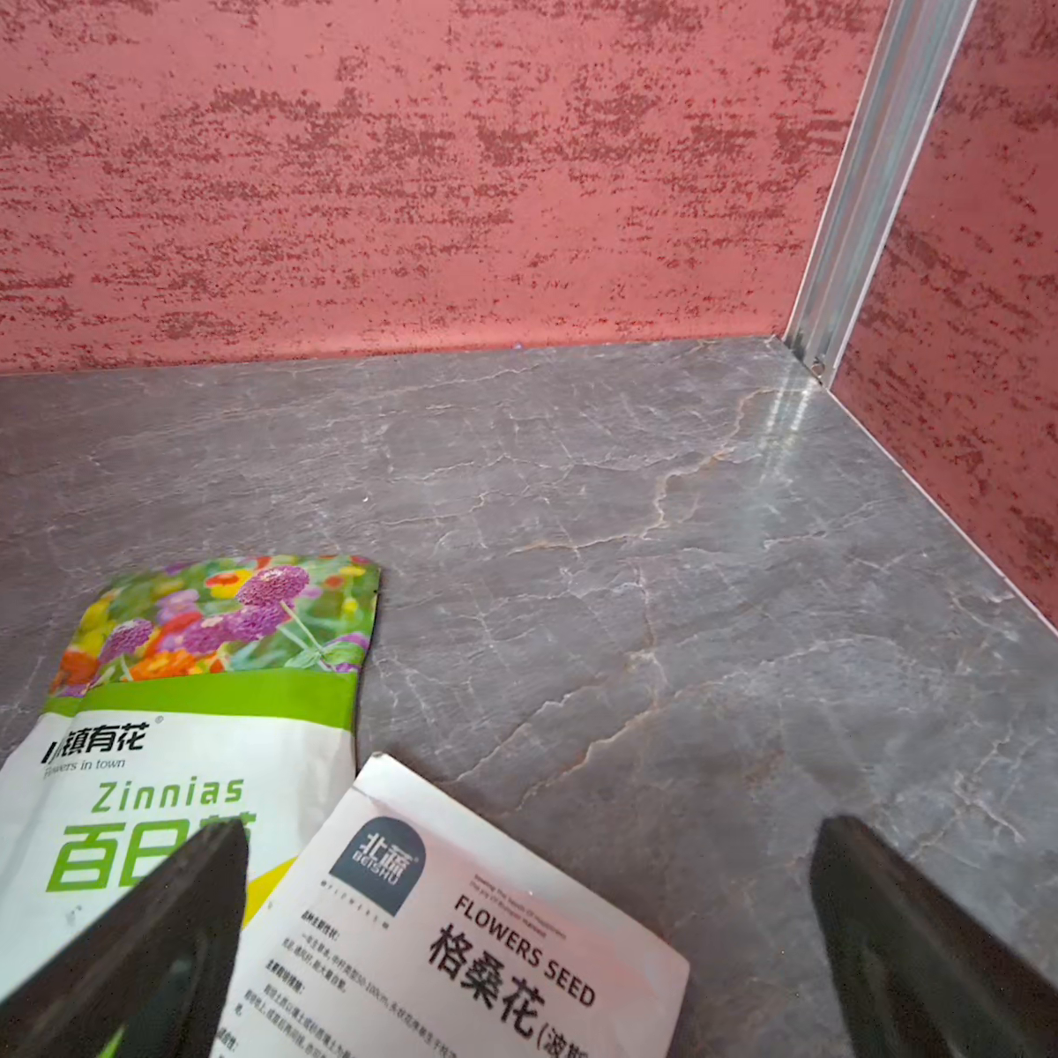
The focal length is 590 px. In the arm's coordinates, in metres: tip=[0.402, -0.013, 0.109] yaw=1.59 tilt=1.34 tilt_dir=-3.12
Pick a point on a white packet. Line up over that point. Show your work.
White packet: at (464, 943)
Where the gripper would land: (524, 1019)
Error right in the picture ≈ -0.017 m
Error up in the picture ≈ 0.014 m
Picture right, in the arm's axes = (cos(yaw), sin(yaw)) = (cos(1.59), sin(1.59)) = (-0.019, 1.000)
Picture up, in the arm's axes = (-sin(yaw), cos(yaw)) = (-1.000, -0.019)
Move = error right · picture right + error up · picture up = -0.017 · (-0.019, 1.000) + 0.014 · (-1.000, -0.019) = (-0.014, -0.017) m
New position = tip + move = (0.402, -0.013) + (-0.014, -0.017) = (0.388, -0.030) m
Distance to move = √((-0.014)² + (-0.017)²) = 0.022 m
Lined up before moving (within 0.02 m)? 0.022 ≥ 0.02, so no
